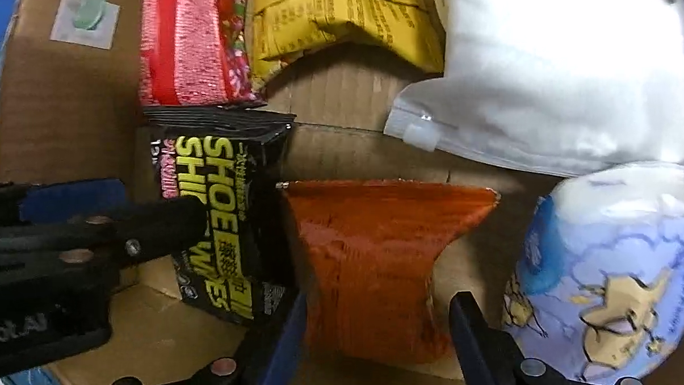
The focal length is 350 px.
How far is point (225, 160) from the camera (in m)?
0.140
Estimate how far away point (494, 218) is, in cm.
14.6
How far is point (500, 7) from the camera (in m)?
0.080
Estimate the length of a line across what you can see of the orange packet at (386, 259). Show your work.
Actual span ≈ 6.6 cm
Opposite edges: (379, 362), (392, 180)
Span in pixels = sqrt((392 - 379)^2 + (362 - 180)^2) = 182 px
